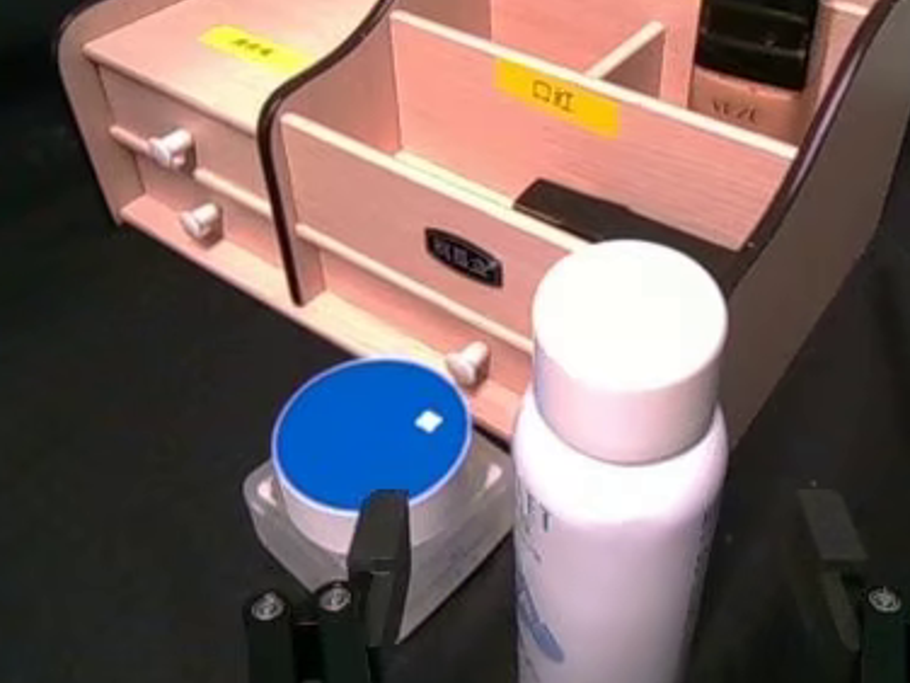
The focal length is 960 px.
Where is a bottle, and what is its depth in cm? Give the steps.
Position in the image: (620, 429)
Edge pixels: (516, 478), (722, 478)
Apparent size = 722 - 516 = 206 px
True size: about 3.9 cm
Distance from the camera = focal length * true size / apparent size = 960 * 3.9 / 206 = 18.2 cm
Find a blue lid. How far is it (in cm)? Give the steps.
Position in the image: (373, 425)
Edge pixels: (274, 449), (468, 416)
Apparent size = sqrt((468 - 274)^2 + (449 - 416)^2) = 197 px
True size: about 5.2 cm
Distance from the camera = focal length * true size / apparent size = 960 * 5.2 / 197 = 25.3 cm
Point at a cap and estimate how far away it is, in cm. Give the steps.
Position in the image: (625, 313)
Edge pixels: (630, 240), (630, 461)
Apparent size = 461 - 240 = 221 px
True size: about 4.0 cm
Distance from the camera = focal length * true size / apparent size = 960 * 4.0 / 221 = 17.4 cm
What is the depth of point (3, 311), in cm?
37.1
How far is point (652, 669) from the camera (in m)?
0.215
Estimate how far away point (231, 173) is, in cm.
35.6
